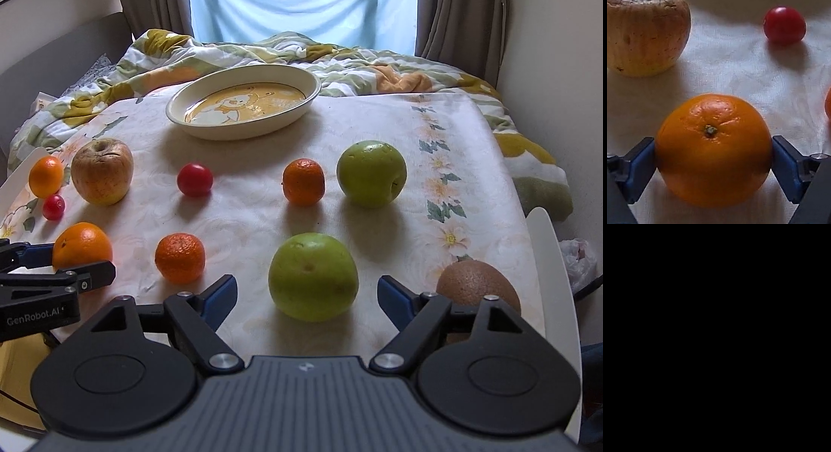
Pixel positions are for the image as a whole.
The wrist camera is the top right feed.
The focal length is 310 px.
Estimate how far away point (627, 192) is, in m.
0.10
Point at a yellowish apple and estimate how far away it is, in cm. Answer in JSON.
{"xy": [637, 27], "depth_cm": 17.1}
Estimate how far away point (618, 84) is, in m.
0.21
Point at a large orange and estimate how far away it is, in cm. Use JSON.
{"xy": [713, 149], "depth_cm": 12.5}
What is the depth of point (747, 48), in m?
0.23
